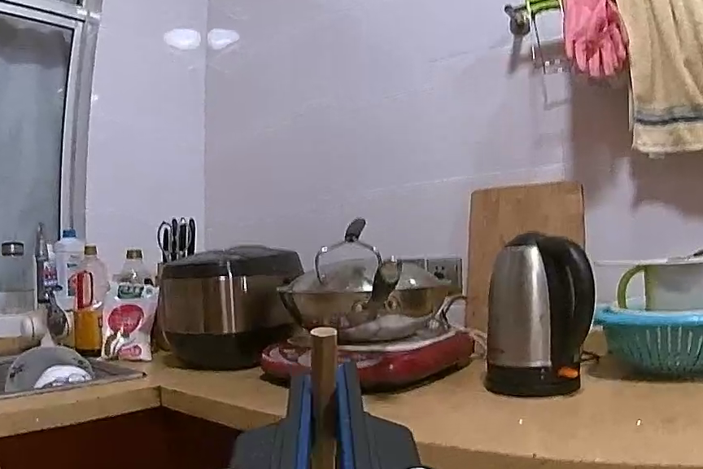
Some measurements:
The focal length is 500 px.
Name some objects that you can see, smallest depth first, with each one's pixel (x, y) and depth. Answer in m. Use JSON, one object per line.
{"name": "silver electric kettle", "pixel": [542, 295], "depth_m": 0.656}
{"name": "red induction cooker", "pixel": [425, 355], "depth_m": 0.792}
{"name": "rice cooker", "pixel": [220, 309], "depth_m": 0.965}
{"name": "wooden cutting board", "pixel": [497, 215], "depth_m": 1.022}

